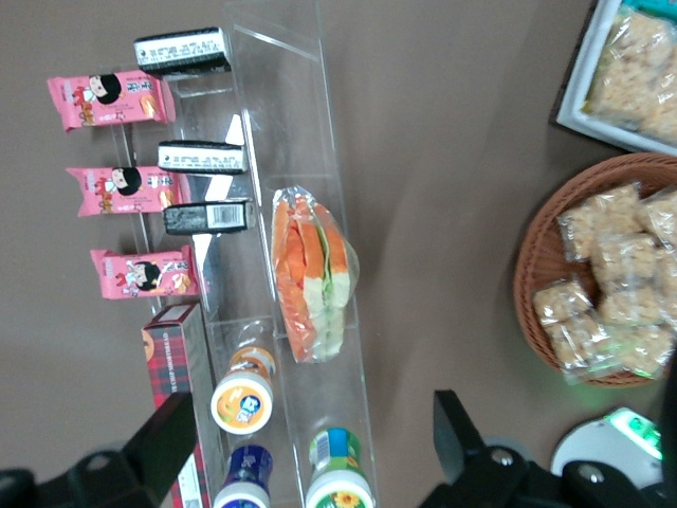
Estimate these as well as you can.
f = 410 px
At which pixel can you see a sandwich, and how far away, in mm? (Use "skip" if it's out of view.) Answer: x=309, y=275, 265 mm
